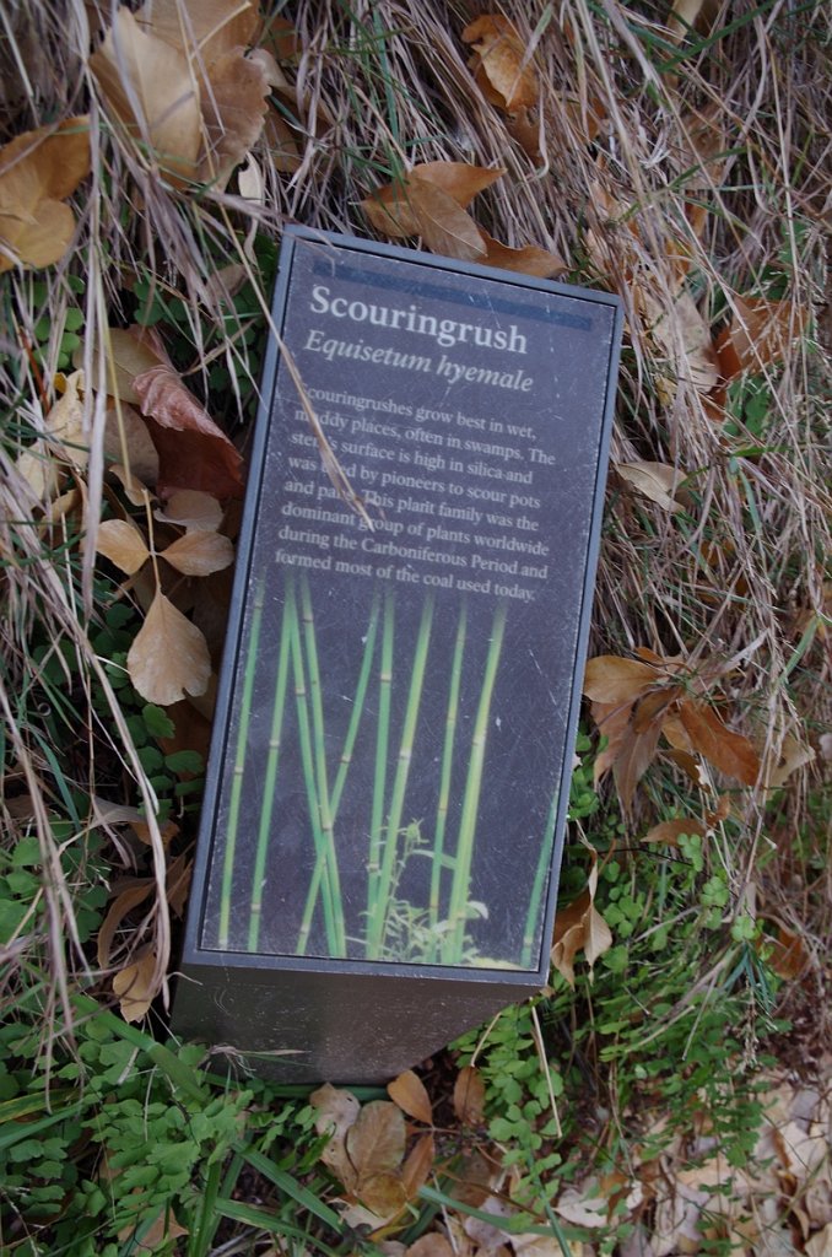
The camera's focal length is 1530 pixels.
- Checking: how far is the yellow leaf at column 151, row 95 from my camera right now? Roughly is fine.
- ~428 millimeters.
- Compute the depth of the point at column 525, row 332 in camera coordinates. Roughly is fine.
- ~448 millimeters.
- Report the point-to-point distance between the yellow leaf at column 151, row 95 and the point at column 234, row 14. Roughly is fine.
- ~35 millimeters.
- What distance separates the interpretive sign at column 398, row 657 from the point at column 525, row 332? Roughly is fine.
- ~103 millimeters.
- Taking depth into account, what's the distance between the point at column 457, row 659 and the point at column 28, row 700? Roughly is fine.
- ~141 millimeters.
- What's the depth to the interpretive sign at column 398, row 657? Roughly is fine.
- ~437 millimeters.
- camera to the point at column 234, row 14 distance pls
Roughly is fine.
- ~435 millimeters.
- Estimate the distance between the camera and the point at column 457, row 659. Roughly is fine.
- ~441 millimeters.
